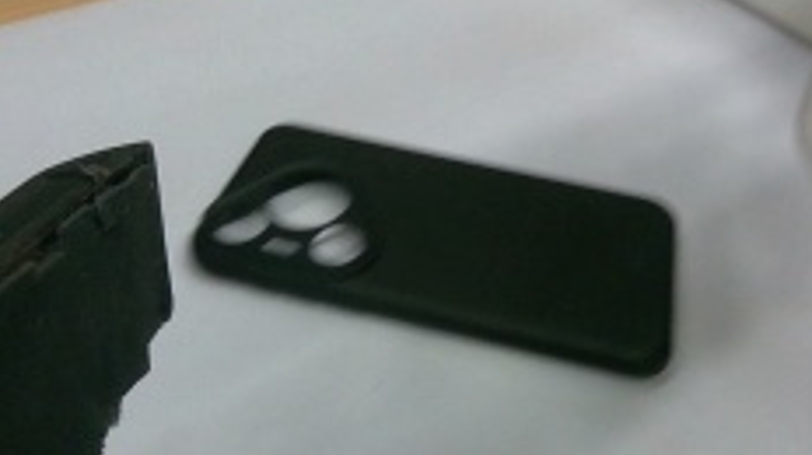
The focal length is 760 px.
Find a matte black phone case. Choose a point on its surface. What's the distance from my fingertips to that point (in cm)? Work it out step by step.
Where the fingertips would meet: pixel (523, 202), depth: about 11.4 cm
Matte black phone case: pixel (446, 246), depth: about 26.4 cm
Ahead = object depth - fingertip depth = 26.4 - 11.4 = 15.0 cm
Right of the fingertips: about -1.4 cm
Down from the fingertips: about 2.5 cm
Total distance = sqrt(ahead^2 + right^2 + down^2) = sqrt(15.0^2 + (-1.4)^2 + 2.5^2) = 15.3 cm
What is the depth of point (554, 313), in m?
0.246
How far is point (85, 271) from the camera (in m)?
0.073
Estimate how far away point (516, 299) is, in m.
0.249
